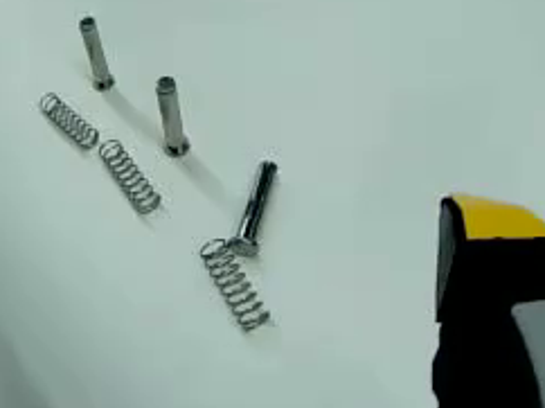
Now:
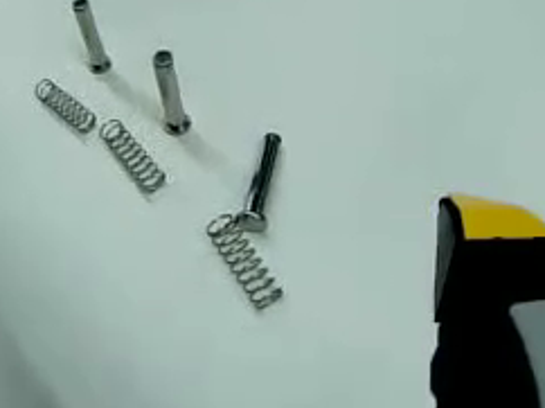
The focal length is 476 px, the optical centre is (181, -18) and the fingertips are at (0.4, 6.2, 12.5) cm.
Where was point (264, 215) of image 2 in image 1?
[256, 241]
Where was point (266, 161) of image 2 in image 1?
[261, 188]
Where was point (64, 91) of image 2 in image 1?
[68, 106]
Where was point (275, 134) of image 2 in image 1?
[272, 162]
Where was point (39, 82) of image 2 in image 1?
[44, 95]
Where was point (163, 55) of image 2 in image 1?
[166, 81]
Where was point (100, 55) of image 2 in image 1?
[104, 72]
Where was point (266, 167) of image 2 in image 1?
[261, 194]
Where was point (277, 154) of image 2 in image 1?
[272, 182]
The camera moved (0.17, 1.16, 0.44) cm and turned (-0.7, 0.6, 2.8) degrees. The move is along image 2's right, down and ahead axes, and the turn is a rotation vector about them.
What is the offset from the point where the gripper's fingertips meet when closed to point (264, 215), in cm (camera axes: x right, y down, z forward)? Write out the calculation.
In image 1: (256, 241)
Lens distortion: too large to triangulate
Estimated depth ≈ 22.4 cm
Right of the camera ≈ 4.3 cm
Down from the camera ≈ 12.1 cm
From the fingertips = (right, down, depth) - fingertips = (4.3, 12.1, 22.4) - (0.4, 6.2, 12.5) = (3.9, 5.9, 9.9) cm
Would closing now pinch that exact spot? no
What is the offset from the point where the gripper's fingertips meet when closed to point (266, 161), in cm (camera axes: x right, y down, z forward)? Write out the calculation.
In image 1: (261, 188)
Lens distortion: too large to triangulate
Estimated depth ≈ 24.2 cm
Right of the camera ≈ 4.6 cm
Down from the camera ≈ 9.7 cm
From the fingertips = (right, down, depth) - fingertips = (4.6, 9.7, 24.2) - (0.4, 6.2, 12.5) = (4.2, 3.5, 11.7) cm
Would closing now pinch that exact spot? no
